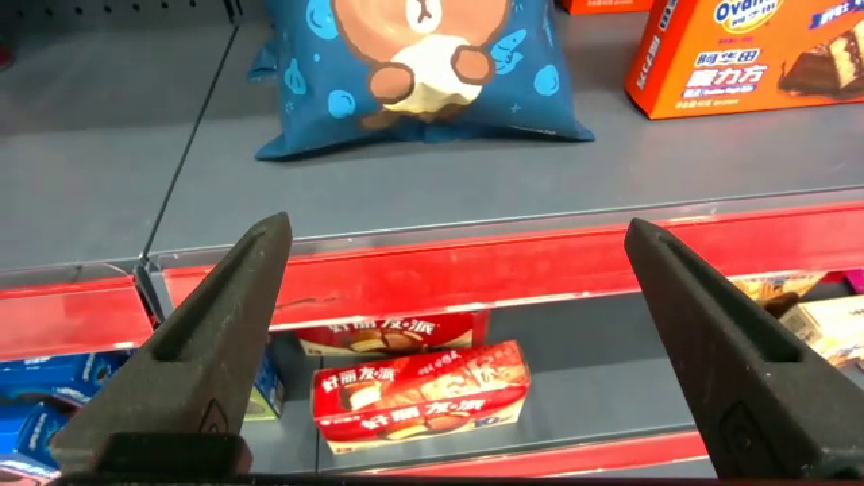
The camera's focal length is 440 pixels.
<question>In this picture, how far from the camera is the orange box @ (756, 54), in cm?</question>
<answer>I'd estimate 26.0 cm.</answer>
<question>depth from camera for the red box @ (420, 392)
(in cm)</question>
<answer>47.2 cm or so.</answer>
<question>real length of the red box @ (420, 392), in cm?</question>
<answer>Roughly 23.4 cm.</answer>
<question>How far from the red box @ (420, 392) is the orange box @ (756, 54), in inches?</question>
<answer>Estimated: 15.7 in.</answer>
